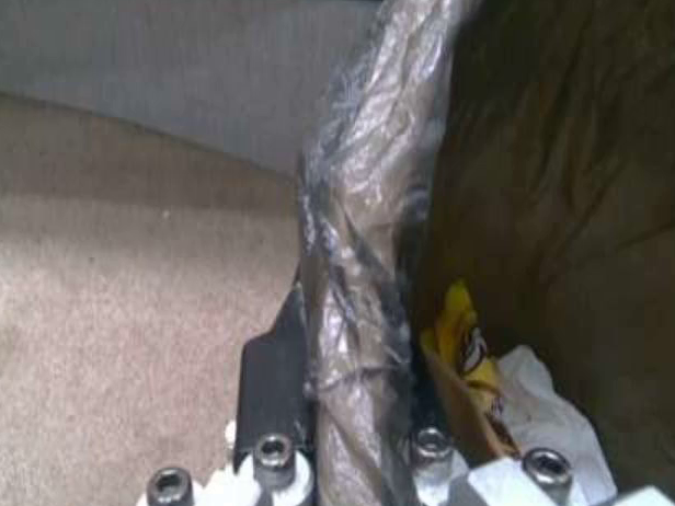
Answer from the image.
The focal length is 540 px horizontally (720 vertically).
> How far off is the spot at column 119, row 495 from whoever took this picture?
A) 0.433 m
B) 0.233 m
A) 0.433 m
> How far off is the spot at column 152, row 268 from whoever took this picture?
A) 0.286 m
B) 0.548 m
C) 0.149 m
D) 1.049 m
B) 0.548 m
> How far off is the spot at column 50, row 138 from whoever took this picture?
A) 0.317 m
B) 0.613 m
B) 0.613 m
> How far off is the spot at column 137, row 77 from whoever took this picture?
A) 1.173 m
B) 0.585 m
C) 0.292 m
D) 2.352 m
B) 0.585 m
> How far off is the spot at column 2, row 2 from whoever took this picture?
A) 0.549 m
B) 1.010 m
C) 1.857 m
A) 0.549 m
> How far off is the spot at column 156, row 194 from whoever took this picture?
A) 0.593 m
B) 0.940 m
A) 0.593 m
